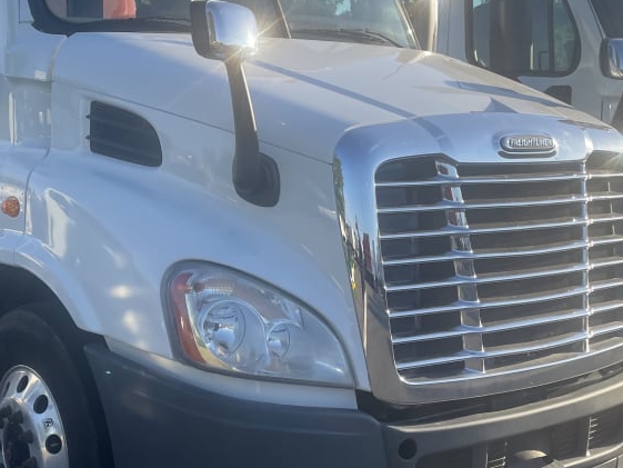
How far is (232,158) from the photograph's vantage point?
3.40 m

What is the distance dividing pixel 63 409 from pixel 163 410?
0.57 m

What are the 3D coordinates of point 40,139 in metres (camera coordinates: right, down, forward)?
(-1.05, -0.37, 4.07)

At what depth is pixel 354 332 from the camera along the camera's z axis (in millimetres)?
3166

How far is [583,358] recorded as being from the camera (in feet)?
12.2

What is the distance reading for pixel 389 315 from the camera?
3.18 metres

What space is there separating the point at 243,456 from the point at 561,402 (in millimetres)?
1111

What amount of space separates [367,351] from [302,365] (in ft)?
0.63

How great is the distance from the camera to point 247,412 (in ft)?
10.2

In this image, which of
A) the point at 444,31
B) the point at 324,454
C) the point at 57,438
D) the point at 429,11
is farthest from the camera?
the point at 444,31

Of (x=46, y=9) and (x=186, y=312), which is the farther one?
(x=46, y=9)

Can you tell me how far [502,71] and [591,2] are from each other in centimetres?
72

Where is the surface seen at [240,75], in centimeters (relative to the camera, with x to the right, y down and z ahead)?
(-22, -49, 327)

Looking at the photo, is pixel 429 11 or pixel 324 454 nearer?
pixel 324 454

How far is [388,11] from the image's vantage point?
203 inches

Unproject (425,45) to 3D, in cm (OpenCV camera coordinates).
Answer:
(55, -92, 527)

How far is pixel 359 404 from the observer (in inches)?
125

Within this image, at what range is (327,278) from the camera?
3211mm

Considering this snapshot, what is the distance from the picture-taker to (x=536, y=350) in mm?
3562

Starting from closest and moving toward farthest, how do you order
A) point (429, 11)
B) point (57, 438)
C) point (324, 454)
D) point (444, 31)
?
1. point (324, 454)
2. point (57, 438)
3. point (429, 11)
4. point (444, 31)

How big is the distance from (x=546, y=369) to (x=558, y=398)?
0.41ft

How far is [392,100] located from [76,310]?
126 centimetres

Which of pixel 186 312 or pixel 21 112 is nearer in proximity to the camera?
pixel 186 312
